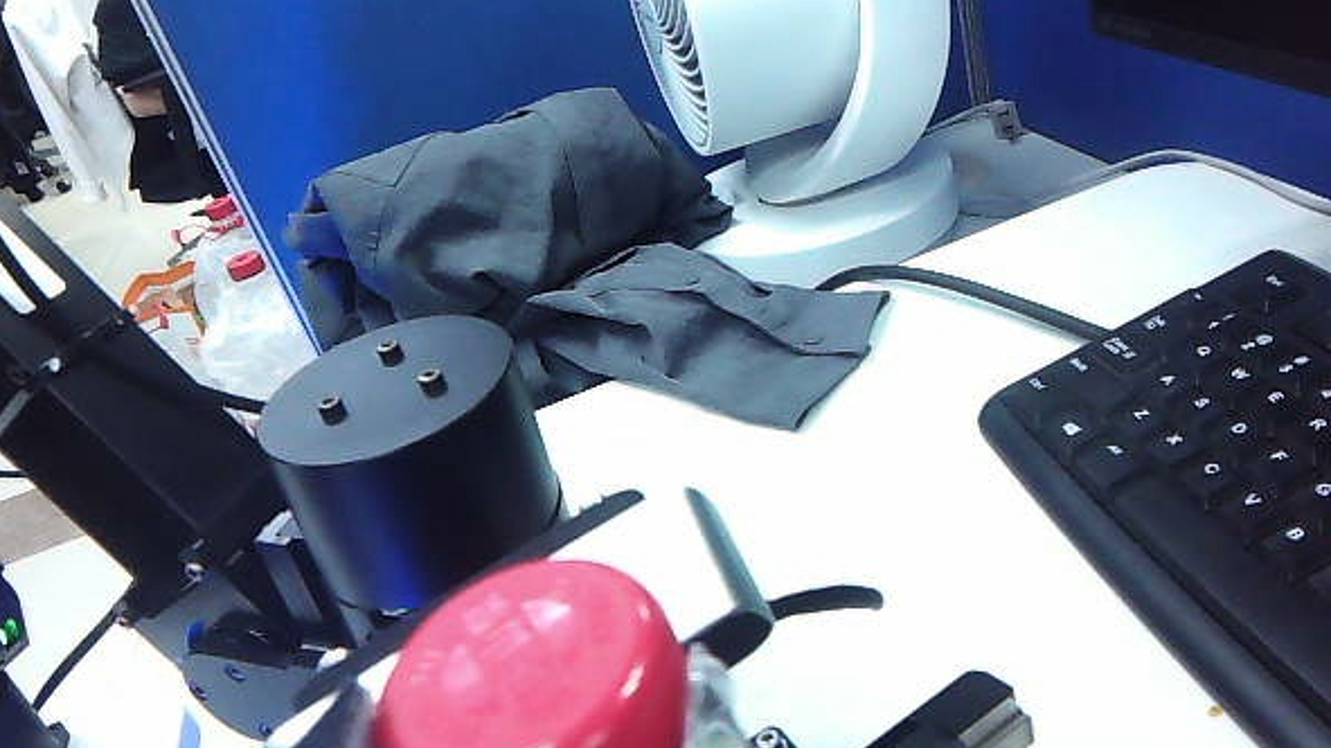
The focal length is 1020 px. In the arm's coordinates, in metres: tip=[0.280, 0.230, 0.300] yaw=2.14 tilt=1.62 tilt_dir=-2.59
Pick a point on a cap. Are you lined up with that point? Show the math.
Cap: pixel (541, 686)
Spot straight below the gripper: (527, 697)
Gap right in the picture ~ 0.003 m
Gap up in the picture ~ -0.002 m
Picture right, in the arm's axes = (cos(yaw), sin(yaw)) = (cos(2.14), sin(2.14)) = (-0.539, 0.842)
Picture up, in the arm's axes = (-sin(yaw), cos(yaw)) = (-0.842, -0.539)
Move = gap right * picture right + gap up * picture up = 0.003 * (-0.539, 0.842) + (-0.002) * (-0.842, -0.539) = (0.000, 0.004) m
Goal = tip + move = (0.280, 0.230) + (0.000, 0.004) = (0.280, 0.234) m
Length of the move = sqrt(0.000**2 + 0.004**2) = 0.004 m
Lined up (within 0.02 m)? 0.004 < 0.02, so yes
